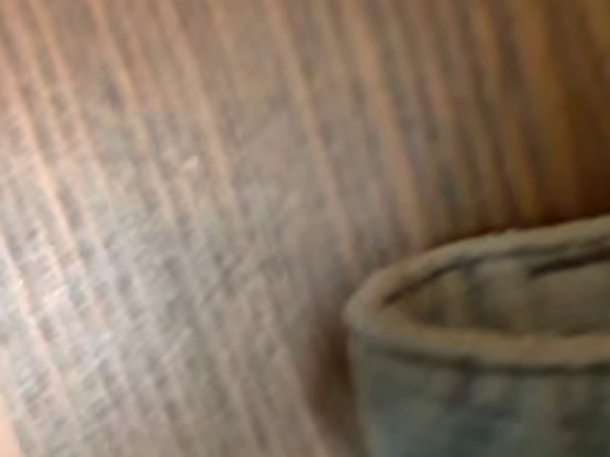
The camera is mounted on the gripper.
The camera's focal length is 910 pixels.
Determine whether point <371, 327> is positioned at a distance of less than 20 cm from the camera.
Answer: yep
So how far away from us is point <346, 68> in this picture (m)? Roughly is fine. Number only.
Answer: 0.11
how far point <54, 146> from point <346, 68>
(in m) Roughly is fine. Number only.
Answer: 0.04
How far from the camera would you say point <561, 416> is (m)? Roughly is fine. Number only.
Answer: 0.11
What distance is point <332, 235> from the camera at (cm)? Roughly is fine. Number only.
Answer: 12
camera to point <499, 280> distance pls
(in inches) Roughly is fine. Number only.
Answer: 4
